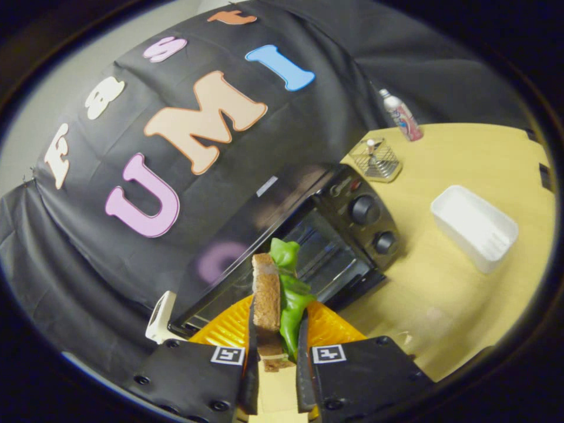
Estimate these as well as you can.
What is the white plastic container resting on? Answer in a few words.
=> The yellowish tabletop
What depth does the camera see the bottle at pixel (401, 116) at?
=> about 41.1 centimetres
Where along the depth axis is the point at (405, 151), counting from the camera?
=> about 45.2 centimetres
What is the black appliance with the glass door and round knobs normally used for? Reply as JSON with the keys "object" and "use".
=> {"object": "toaster oven", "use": "toasting, baking or heating food"}
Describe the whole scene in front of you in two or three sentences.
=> My gripper is holding a piece of bread and something green and leafy in front of a black toaster oven. On the yellowish table there are also a white container, a small wire basket and a bottle. Behind them hangs a black cloth with large colourful letters on it.
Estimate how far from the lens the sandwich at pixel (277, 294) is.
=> about 10.7 centimetres
